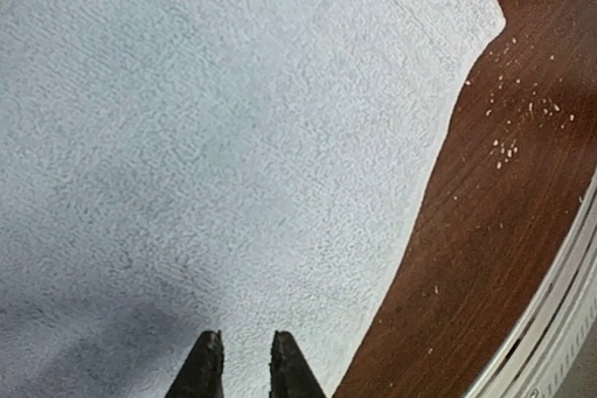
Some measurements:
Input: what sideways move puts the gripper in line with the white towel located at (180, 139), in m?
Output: 0.022 m left, approximately.
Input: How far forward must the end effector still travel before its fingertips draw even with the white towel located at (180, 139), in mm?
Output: 58 mm from the fingertips.
